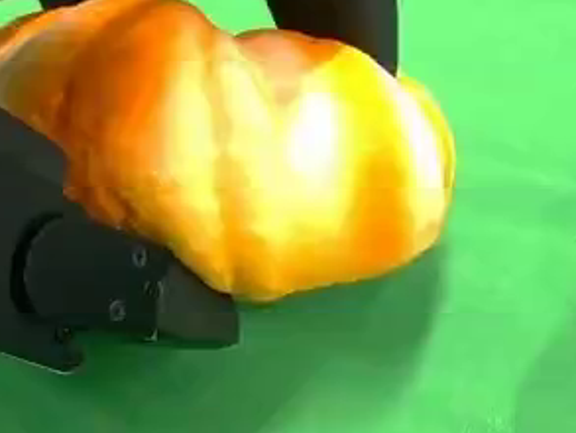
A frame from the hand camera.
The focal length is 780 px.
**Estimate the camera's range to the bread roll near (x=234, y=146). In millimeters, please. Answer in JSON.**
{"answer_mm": 118}

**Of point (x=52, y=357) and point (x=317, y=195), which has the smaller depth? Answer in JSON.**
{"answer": "point (x=52, y=357)"}

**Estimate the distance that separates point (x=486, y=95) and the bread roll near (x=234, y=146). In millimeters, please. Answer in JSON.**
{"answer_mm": 153}

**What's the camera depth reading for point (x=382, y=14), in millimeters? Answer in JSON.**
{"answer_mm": 149}

